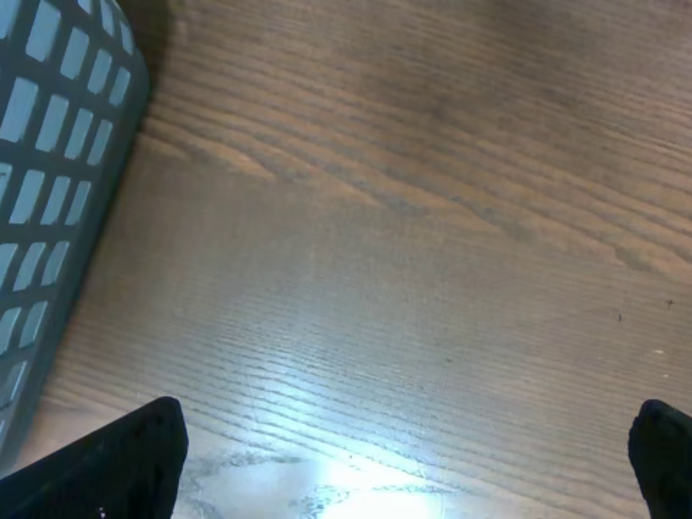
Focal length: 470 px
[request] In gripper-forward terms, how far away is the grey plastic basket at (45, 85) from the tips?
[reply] I'd say 14.6 cm.
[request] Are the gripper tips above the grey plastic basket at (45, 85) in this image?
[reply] No.
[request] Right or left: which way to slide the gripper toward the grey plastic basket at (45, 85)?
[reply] I'd say left.
